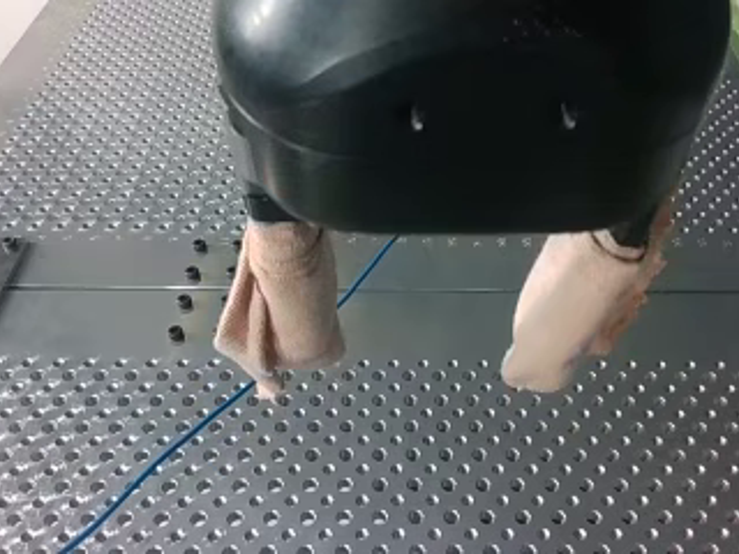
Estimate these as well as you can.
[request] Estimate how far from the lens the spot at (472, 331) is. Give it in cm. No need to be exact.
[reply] 50 cm
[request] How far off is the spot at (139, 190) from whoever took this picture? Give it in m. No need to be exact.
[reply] 0.62 m
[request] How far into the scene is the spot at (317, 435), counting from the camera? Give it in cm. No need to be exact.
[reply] 44 cm
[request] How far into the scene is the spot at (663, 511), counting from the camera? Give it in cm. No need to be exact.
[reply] 40 cm
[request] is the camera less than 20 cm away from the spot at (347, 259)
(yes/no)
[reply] no
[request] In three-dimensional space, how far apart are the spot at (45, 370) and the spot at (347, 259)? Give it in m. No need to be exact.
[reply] 0.23 m
